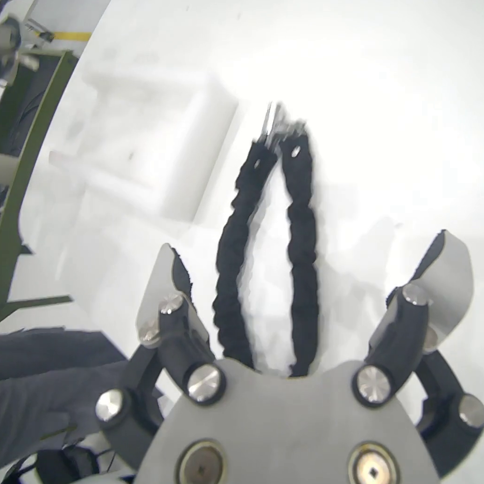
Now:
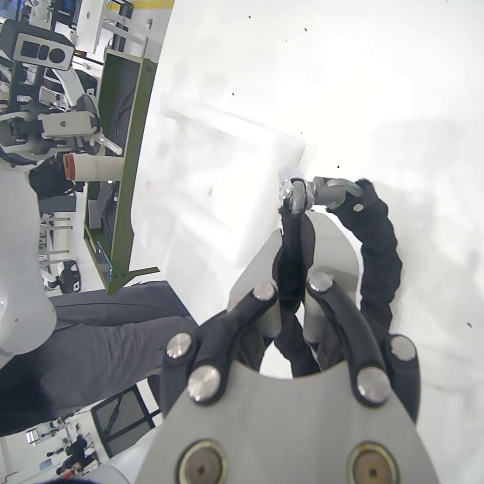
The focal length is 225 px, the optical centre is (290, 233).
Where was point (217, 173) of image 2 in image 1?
[141, 135]
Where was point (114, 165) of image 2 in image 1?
[6, 165]
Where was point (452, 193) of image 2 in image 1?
[366, 118]
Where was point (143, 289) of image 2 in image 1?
[27, 337]
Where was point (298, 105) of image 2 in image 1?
[231, 68]
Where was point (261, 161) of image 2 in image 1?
[195, 99]
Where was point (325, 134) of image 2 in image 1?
[257, 88]
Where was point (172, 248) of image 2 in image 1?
[73, 240]
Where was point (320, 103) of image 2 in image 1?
[251, 65]
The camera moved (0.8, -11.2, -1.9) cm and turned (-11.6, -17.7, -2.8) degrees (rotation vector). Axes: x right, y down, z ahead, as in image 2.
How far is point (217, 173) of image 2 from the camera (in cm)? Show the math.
Match in image 1: (141, 135)
Lens distortion: too large to triangulate
Depth by eye: about 32.0 cm
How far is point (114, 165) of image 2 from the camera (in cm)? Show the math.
Match in image 1: (6, 165)
Lens distortion: too large to triangulate
Depth by eye: about 65.8 cm
